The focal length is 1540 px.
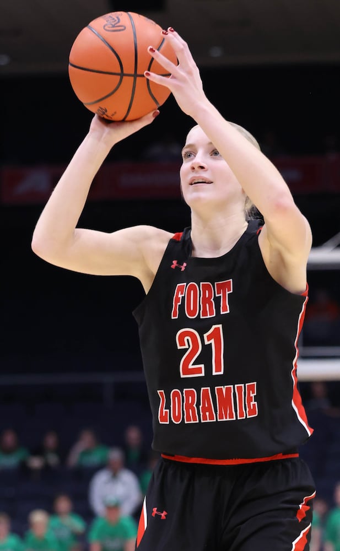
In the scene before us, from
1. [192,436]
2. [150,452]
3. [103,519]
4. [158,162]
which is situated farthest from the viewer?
[158,162]

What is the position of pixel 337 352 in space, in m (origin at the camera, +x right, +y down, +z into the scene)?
(1.14, 0.52, 10.45)

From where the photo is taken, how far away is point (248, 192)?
13.6 feet

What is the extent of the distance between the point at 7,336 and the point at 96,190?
4.10 m

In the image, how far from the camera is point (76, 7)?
79.4 ft

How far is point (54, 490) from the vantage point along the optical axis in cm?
1925

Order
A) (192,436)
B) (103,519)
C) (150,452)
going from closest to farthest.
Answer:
(192,436), (103,519), (150,452)

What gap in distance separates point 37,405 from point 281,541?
19742 mm

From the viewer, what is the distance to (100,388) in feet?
82.3

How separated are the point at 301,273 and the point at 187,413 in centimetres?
53

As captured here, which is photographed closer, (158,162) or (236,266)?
(236,266)

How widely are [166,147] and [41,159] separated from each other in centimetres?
579

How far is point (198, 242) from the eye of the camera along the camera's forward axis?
198 inches

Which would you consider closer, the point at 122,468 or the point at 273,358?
the point at 273,358

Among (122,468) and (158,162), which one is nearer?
(122,468)

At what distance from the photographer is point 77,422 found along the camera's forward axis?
22.9m

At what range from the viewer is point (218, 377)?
14.8 ft

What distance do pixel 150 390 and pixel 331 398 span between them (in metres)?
18.6

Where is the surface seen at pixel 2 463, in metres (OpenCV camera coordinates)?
(-2.24, 2.51, 20.59)

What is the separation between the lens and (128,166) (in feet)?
85.3

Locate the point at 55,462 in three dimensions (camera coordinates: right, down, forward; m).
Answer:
(-1.54, 2.50, 20.64)

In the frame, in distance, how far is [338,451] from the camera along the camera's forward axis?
1933 cm

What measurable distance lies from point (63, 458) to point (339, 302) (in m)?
8.20
